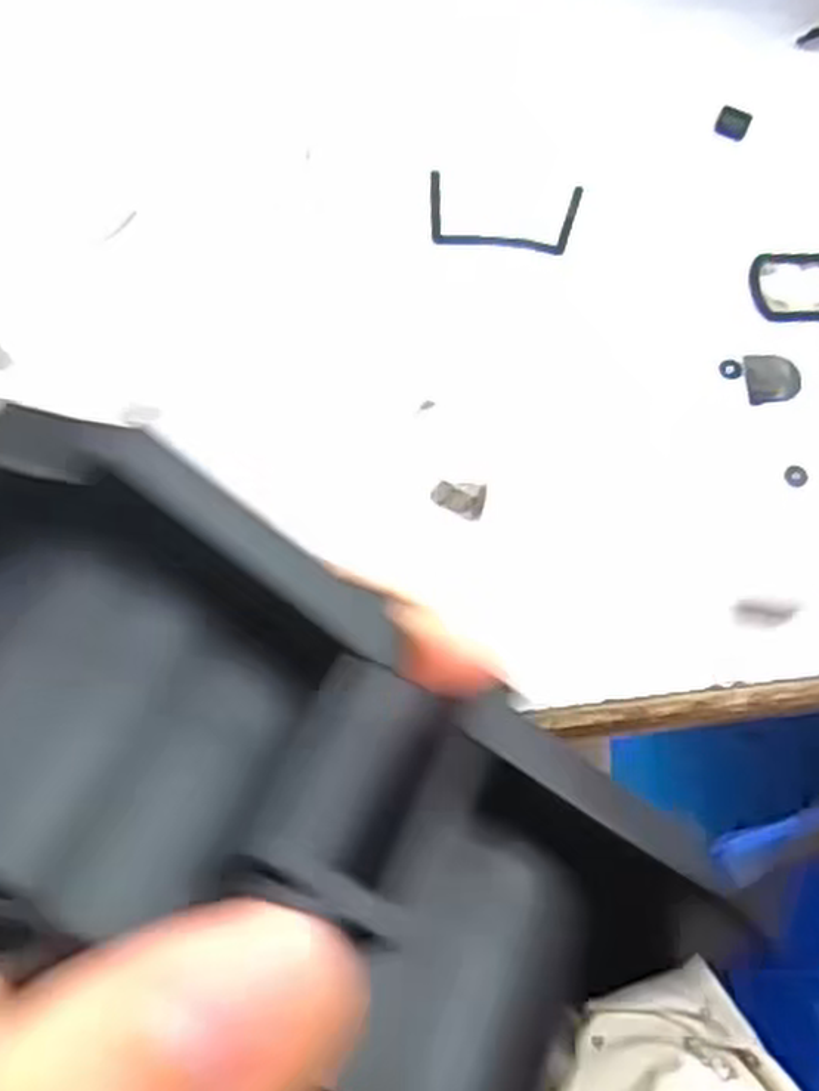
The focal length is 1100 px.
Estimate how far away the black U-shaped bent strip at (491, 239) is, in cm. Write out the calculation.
Edge pixels: (429, 207), (575, 222)
Actual span ≈ 3.1 cm
Span in pixels = sqrt((575 - 429)^2 + (222 - 207)^2) = 147 px
Depth = focal length * actual span / span in pixels = 1100 * 3.1 / 147 = 23.2 cm
